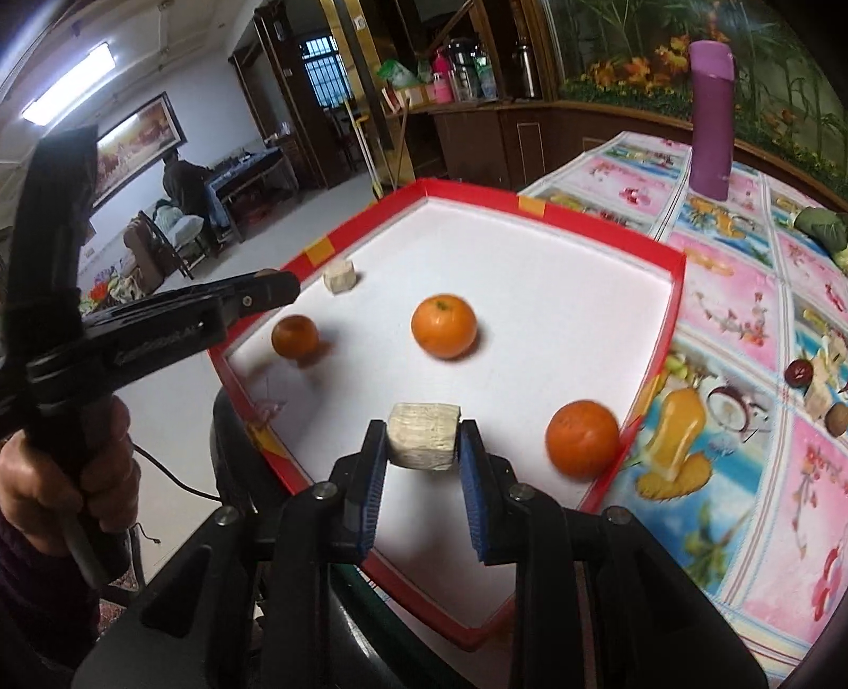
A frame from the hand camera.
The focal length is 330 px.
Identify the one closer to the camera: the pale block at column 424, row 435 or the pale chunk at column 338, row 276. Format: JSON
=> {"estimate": "pale block"}
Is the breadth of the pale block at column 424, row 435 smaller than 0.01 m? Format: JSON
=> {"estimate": false}
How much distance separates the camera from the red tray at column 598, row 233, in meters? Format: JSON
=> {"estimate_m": 0.215}
